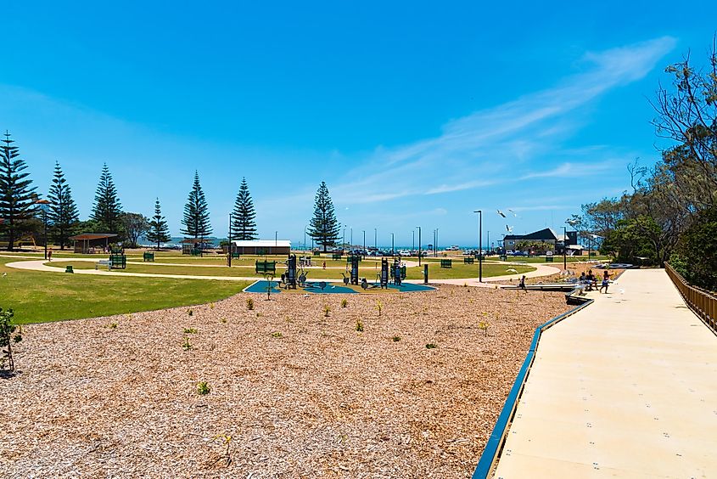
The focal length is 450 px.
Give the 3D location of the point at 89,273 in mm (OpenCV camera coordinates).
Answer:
(-17010, 2173, 28516)

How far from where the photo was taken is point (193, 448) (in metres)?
5.23

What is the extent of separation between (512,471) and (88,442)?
4799 mm

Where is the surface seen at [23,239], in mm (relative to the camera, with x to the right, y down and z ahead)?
(-51518, 65, 69312)

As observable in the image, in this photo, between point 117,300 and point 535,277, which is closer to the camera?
point 117,300

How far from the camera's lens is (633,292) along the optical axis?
19.5 m

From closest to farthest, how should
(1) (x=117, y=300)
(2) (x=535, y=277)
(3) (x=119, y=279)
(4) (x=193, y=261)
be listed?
(1) (x=117, y=300) < (3) (x=119, y=279) < (2) (x=535, y=277) < (4) (x=193, y=261)

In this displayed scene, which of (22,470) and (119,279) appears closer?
(22,470)

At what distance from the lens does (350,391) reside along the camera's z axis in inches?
287

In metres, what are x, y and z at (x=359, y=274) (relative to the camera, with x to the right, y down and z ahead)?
(0.06, 2.65, 33.97)

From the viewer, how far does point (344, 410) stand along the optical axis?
6453 millimetres

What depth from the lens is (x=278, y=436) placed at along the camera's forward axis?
5.59 meters

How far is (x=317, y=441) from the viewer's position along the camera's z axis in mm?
5465

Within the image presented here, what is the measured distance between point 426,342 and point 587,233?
7723cm

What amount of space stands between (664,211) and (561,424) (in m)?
54.9

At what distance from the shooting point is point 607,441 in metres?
4.40

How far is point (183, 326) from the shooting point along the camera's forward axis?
41.5 feet

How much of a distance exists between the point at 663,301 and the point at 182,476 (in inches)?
689

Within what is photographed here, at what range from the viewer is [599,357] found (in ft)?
25.3

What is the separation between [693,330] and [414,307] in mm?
8905

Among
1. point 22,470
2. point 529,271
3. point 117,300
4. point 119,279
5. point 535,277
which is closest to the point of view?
point 22,470

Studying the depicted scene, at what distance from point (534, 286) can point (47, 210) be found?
77736mm

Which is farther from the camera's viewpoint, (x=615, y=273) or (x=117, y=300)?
(x=615, y=273)
